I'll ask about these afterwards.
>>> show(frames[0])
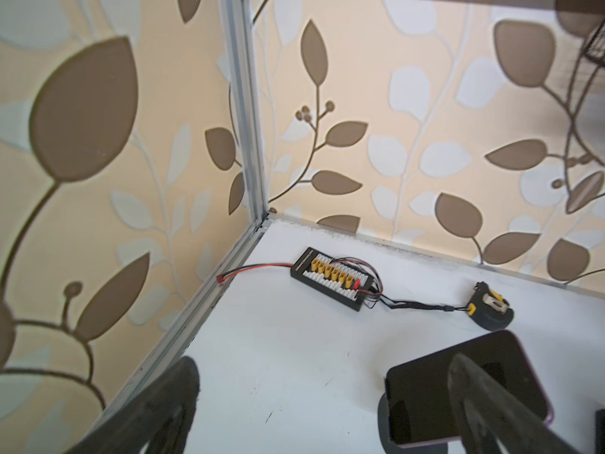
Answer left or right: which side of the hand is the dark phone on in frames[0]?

right

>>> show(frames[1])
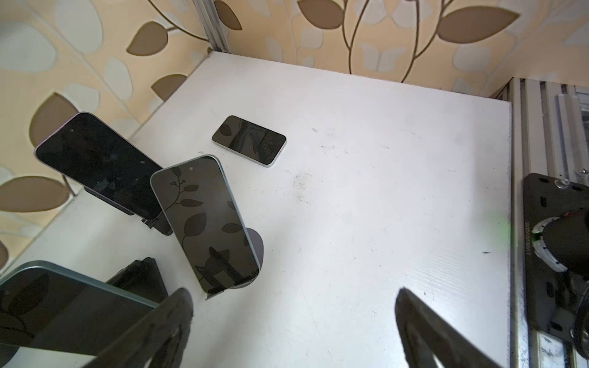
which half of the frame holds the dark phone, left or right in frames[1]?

left

